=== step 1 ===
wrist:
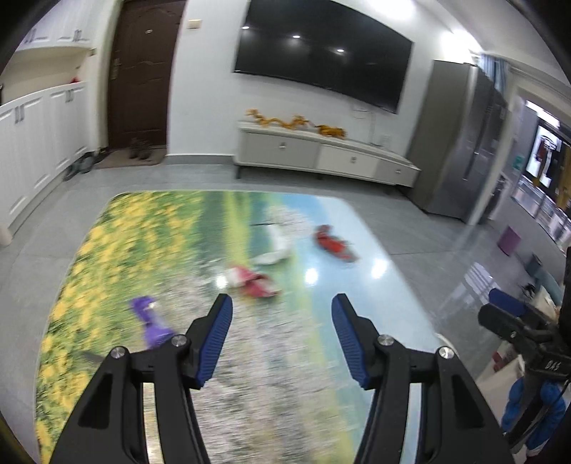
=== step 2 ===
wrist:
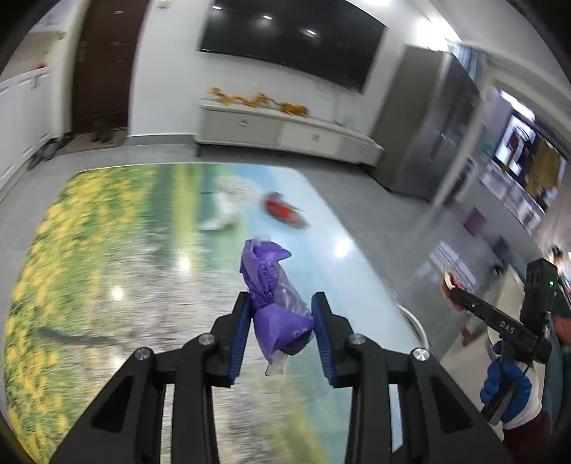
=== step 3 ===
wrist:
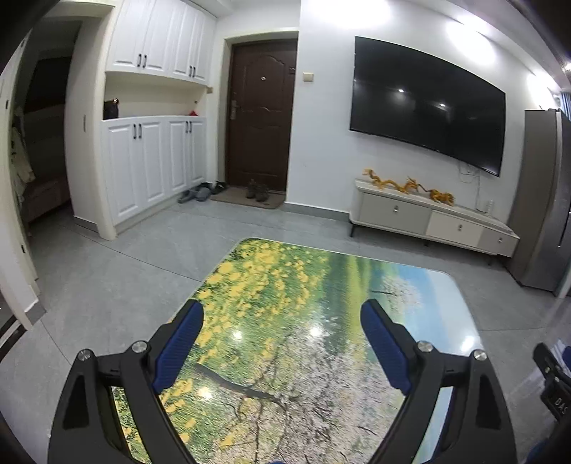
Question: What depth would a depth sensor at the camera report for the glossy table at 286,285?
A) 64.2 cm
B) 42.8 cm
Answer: B

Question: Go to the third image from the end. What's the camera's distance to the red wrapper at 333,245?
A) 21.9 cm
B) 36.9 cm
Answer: B

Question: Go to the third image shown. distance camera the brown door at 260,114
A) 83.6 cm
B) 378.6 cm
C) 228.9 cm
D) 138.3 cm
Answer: C

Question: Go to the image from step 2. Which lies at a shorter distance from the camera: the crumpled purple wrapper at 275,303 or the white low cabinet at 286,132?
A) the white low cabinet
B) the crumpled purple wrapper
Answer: B

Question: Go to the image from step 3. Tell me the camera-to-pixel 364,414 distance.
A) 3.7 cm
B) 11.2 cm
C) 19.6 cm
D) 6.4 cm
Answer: C

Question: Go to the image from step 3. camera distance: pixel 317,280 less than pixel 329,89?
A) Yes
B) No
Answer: A

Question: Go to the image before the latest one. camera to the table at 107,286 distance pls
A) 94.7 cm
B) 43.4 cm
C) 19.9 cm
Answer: C

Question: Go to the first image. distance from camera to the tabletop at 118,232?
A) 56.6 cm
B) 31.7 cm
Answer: B

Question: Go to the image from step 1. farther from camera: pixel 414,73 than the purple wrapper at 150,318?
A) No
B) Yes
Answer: B

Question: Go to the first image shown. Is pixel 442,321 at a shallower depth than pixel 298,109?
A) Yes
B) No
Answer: A

